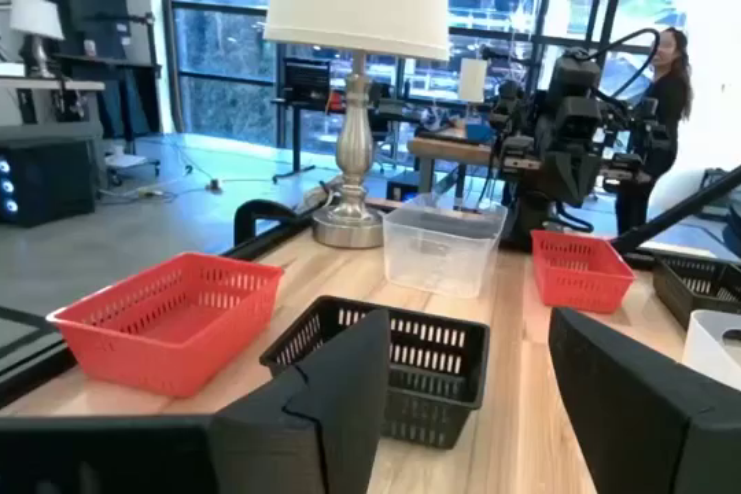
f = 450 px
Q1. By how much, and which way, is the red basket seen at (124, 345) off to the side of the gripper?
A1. Left 0.234 meters

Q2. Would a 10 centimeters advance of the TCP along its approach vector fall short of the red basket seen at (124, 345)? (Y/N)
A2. Y

